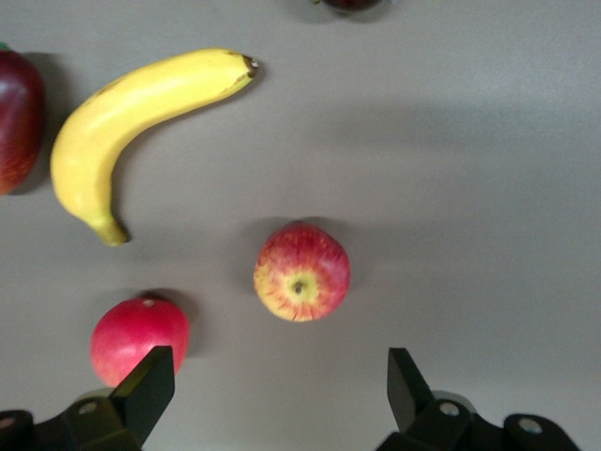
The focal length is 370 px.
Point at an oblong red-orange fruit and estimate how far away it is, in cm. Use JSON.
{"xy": [18, 118], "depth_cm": 25.0}
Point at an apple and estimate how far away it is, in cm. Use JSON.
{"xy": [302, 272], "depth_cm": 26.2}
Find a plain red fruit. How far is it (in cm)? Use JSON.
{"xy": [140, 338], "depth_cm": 28.3}
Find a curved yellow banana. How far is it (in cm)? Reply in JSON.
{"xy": [122, 122], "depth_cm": 25.4}
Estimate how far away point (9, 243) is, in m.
0.322
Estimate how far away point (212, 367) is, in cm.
36.7
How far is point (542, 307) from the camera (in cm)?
34.3
